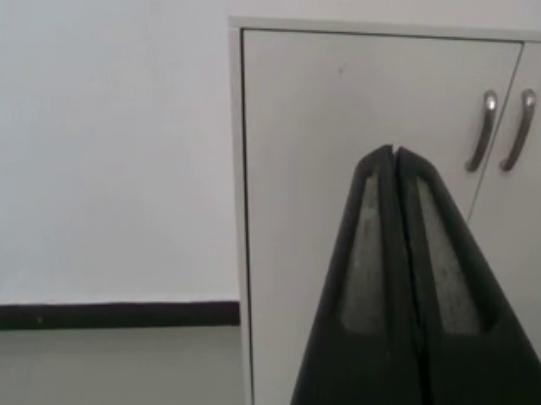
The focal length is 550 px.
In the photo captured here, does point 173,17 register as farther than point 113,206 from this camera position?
No

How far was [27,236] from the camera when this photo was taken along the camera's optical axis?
734 mm

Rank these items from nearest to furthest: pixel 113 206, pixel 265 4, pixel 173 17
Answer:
pixel 265 4, pixel 173 17, pixel 113 206

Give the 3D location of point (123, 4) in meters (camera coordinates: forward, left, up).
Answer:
(0.545, 0.139, 0.190)

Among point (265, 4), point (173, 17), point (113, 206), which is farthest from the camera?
point (113, 206)

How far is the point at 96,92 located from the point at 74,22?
0.075 meters

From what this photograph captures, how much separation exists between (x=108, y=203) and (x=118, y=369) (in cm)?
24.8

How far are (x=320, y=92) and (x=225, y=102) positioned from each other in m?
0.265

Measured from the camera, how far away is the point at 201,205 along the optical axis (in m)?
0.700

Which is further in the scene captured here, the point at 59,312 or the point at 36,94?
the point at 59,312

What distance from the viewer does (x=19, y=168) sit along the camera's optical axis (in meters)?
0.666

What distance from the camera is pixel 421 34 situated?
331mm

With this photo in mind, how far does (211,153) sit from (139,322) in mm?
314

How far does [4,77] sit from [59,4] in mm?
104

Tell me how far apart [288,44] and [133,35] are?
0.921 ft

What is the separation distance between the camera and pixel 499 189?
0.419 meters

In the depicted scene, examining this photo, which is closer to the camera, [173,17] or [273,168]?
[273,168]

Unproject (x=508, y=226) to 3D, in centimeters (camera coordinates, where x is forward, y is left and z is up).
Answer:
(44.7, -20.2, -2.1)

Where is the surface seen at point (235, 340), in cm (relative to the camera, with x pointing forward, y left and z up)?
(82.3, 4.9, -20.0)

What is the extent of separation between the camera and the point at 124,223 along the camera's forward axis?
71.8 centimetres

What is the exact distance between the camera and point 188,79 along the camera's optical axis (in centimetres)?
59.1

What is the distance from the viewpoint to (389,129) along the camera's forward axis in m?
0.377

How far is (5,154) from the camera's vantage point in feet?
2.148
